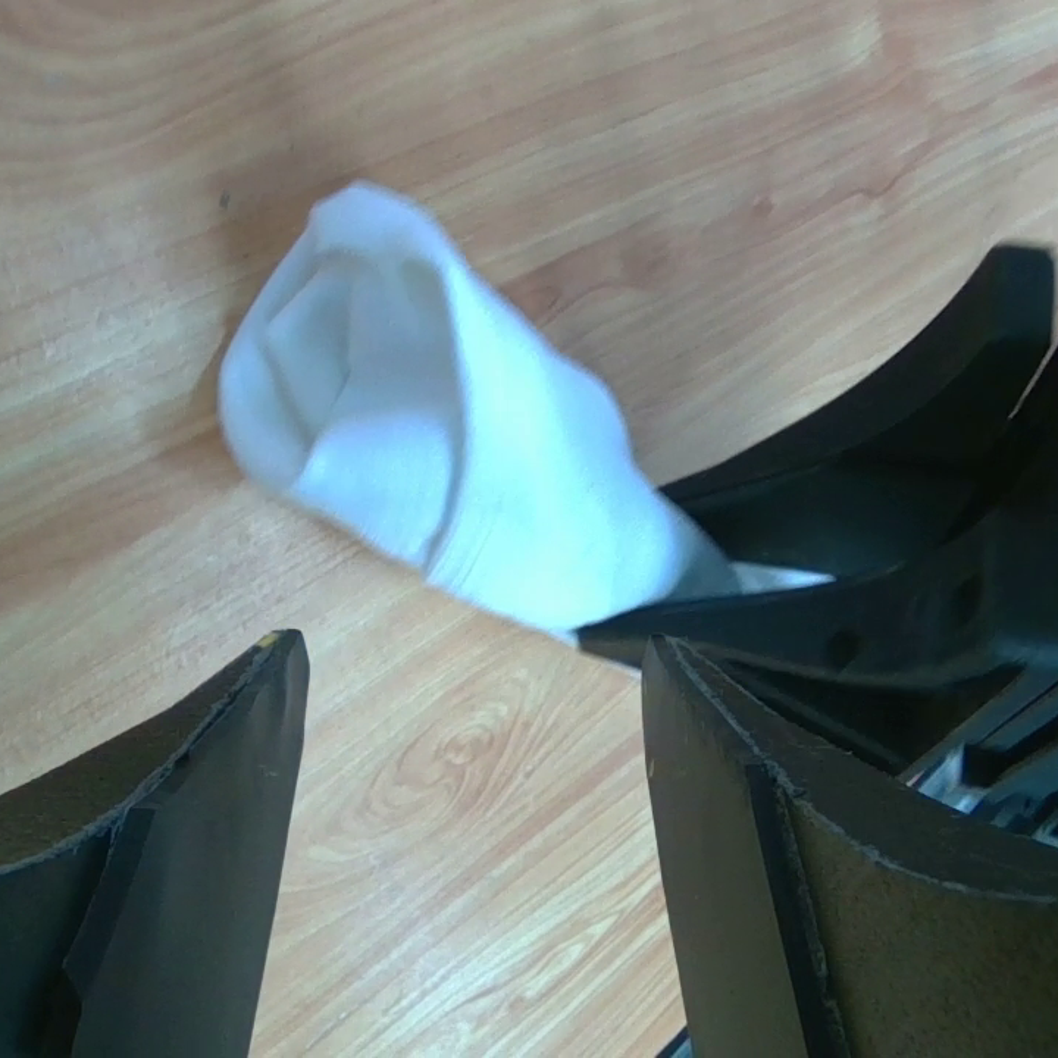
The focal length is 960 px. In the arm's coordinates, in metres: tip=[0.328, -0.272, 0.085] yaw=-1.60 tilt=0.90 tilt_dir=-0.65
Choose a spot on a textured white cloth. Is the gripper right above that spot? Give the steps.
Textured white cloth: pixel (410, 416)
Going straight down, the gripper lands at: (277, 572)
Error right in the picture ≈ 0.008 m
Error up in the picture ≈ 0.035 m
Picture right, in the arm's axes = (cos(yaw), sin(yaw)) = (cos(-1.60), sin(-1.60)) = (-0.029, -1.000)
Picture up, in the arm's axes = (-sin(yaw), cos(yaw)) = (1.000, -0.029)
Move = error right * picture right + error up * picture up = 0.008 * (-0.029, -1.000) + 0.035 * (1.000, -0.029) = (0.035, -0.009) m
Target = tip + move = (0.328, -0.272) + (0.035, -0.009) = (0.363, -0.281) m
Distance to move = sqrt(0.035^2 + (-0.009)^2) = 0.036 m
Lined up (within 0.02 m)? 0.036 >= 0.02, so no
